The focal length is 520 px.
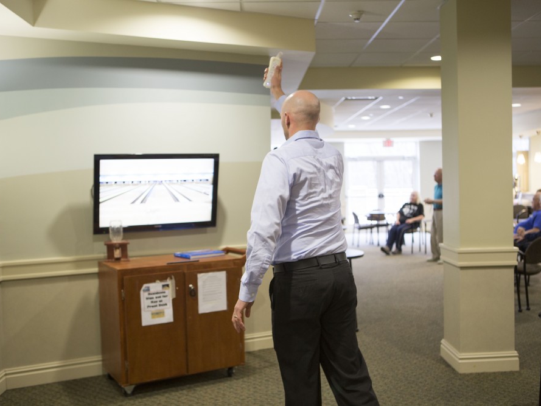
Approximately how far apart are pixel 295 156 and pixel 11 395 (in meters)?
2.97

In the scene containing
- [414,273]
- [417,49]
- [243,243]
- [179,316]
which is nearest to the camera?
[179,316]

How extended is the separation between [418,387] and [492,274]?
1.05 m

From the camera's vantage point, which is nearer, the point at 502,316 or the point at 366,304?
the point at 502,316

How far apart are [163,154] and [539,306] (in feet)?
15.4

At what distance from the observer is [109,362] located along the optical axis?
3.99m

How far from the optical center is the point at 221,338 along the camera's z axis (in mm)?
4044

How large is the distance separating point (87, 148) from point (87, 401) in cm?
192

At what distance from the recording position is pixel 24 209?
13.1 feet

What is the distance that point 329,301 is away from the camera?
7.76 feet

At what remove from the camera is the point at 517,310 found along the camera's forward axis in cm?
587

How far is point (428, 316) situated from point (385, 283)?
6.45 feet

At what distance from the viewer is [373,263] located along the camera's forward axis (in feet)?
31.6

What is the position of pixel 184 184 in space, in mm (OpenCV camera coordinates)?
(-724, -153, 4322)

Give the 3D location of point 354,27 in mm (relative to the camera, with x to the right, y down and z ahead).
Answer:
(819, -1710, 5026)

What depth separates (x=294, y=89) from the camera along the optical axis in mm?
6988

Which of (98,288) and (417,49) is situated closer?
(98,288)

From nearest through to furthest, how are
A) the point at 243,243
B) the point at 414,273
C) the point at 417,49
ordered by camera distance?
1. the point at 243,243
2. the point at 417,49
3. the point at 414,273

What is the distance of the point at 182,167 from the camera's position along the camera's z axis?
4.29 m

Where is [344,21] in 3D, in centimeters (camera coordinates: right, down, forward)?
(69, -169, 481)

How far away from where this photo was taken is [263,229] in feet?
7.36

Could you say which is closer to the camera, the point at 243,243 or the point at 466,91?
the point at 466,91

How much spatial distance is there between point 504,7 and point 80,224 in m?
3.73
